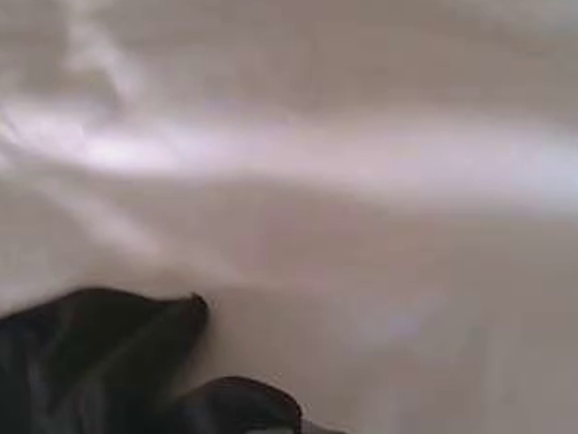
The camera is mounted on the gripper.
Which is nearer in depth, pixel x=481, y=379 or pixel x=188, y=272?
=> Pixel x=481, y=379.
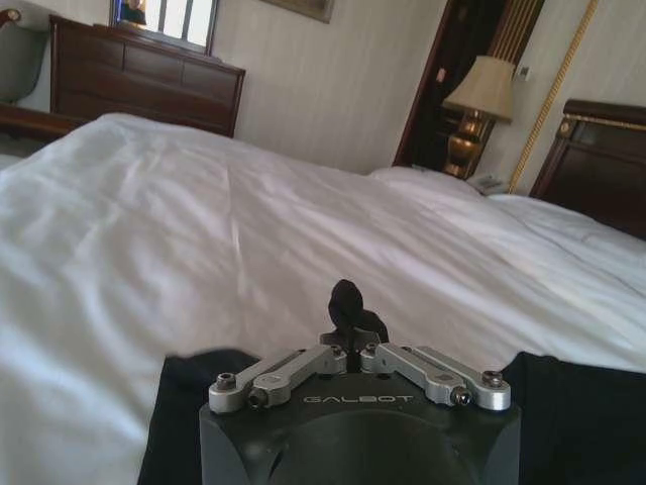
Which is nearer in depth, pixel x=193, y=133 or pixel x=372, y=129?
=> Pixel x=193, y=133.
